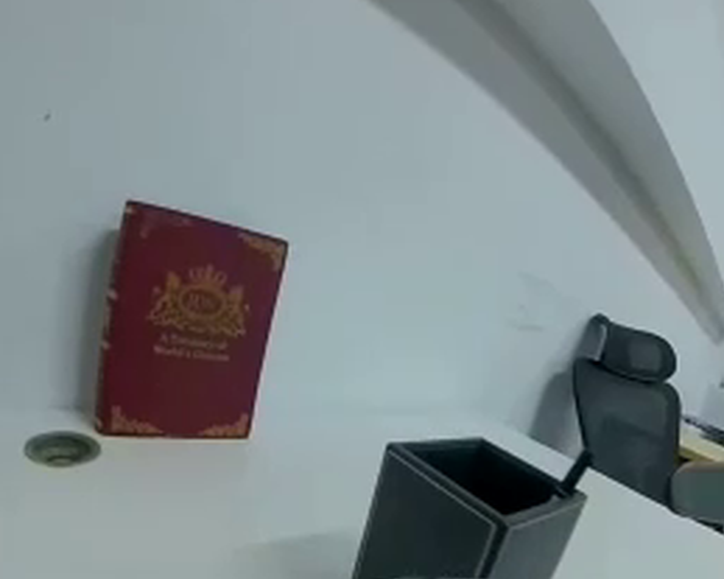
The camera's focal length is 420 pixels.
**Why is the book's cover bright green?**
It isn't green; it's dark red.

**please estimate depth for the thin dark pen at x=571, y=476
[metres]**
0.200

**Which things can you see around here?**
There is a hardcover book, an open-topped dark container with a stick-like item in it, a round fitting in the white desktop, and an office chair.

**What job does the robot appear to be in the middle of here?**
Unclear, perhaps handling items on a desk.

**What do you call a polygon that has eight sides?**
A polygon with eight sides is called an octagon.

